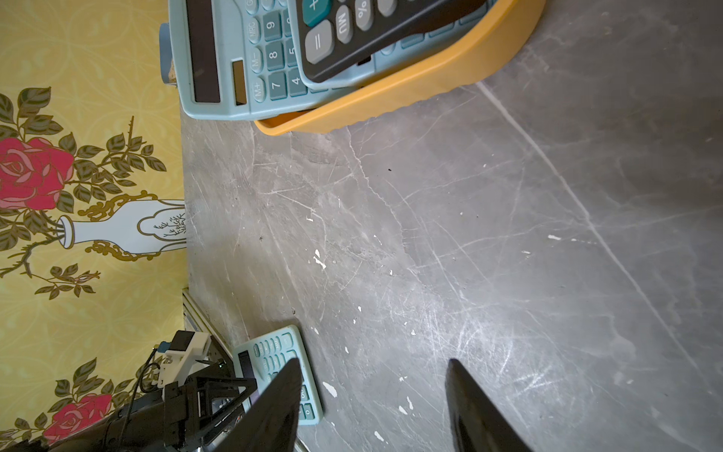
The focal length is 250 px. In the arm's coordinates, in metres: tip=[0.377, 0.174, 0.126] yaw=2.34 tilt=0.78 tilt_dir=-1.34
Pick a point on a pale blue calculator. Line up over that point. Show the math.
Pale blue calculator: pixel (234, 55)
Where the gripper would land: (477, 288)
Error right in the picture ~ -0.176 m
Error up in the picture ~ 0.173 m
Picture right, in the arm's axes = (cos(yaw), sin(yaw)) = (cos(2.34), sin(2.34)) = (-0.696, 0.718)
Picture up, in the arm's axes = (-sin(yaw), cos(yaw)) = (-0.718, -0.696)
Move = error right * picture right + error up * picture up = -0.176 * (-0.696, 0.718) + 0.173 * (-0.718, -0.696) = (-0.002, -0.247) m
Target = tip + move = (0.377, 0.174) + (-0.002, -0.247) = (0.375, -0.073) m
Distance to move = sqrt((-0.002)**2 + (-0.247)**2) = 0.247 m
Lined up already (within 0.02 m)? 0.247 >= 0.02, so no
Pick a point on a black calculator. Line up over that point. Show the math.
Black calculator: pixel (345, 29)
Where the gripper would land: (477, 288)
Error right in the picture ~ -0.053 m
Error up in the picture ~ 0.150 m
Picture right, in the arm's axes = (cos(yaw), sin(yaw)) = (cos(2.34), sin(2.34)) = (-0.696, 0.718)
Picture up, in the arm's axes = (-sin(yaw), cos(yaw)) = (-0.718, -0.696)
Move = error right * picture right + error up * picture up = -0.053 * (-0.696, 0.718) + 0.150 * (-0.718, -0.696) = (-0.071, -0.142) m
Target = tip + move = (0.377, 0.174) + (-0.071, -0.142) = (0.306, 0.032) m
Distance to move = sqrt((-0.071)**2 + (-0.142)**2) = 0.159 m
Lined up already (within 0.02 m)? 0.159 >= 0.02, so no
